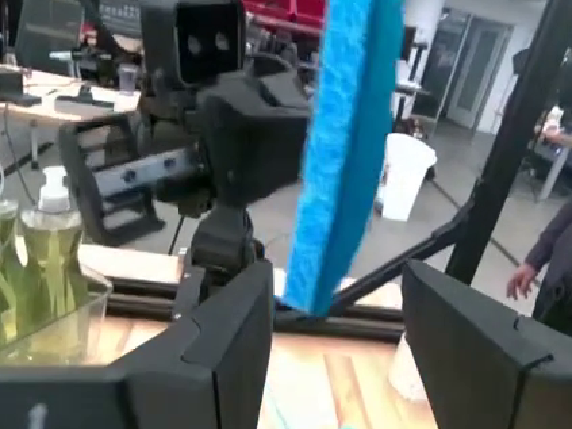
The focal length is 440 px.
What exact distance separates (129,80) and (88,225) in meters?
2.246

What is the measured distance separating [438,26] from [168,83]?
5.346m

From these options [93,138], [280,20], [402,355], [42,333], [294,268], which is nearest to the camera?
[294,268]

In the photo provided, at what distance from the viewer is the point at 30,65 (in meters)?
3.012

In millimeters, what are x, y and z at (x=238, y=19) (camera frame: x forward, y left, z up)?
(245, 26, 110)

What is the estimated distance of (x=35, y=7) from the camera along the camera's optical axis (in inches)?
124.36

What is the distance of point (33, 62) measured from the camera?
3044mm

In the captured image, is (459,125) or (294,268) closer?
(294,268)

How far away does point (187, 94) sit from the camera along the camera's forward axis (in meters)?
0.234

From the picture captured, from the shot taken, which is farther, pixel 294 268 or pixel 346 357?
pixel 346 357

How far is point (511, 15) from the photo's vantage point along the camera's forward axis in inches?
186.40

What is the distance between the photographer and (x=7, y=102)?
166.6 centimetres

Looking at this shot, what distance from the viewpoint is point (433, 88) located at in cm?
504.0

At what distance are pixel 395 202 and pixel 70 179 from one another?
3.472 metres

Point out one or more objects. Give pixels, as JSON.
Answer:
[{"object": "clear bin", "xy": [26, 332]}]

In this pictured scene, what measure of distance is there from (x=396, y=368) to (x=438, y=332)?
584 millimetres

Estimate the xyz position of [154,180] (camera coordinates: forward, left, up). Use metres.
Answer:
(0.202, 0.060, 0.016)

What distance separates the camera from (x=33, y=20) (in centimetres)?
316.9
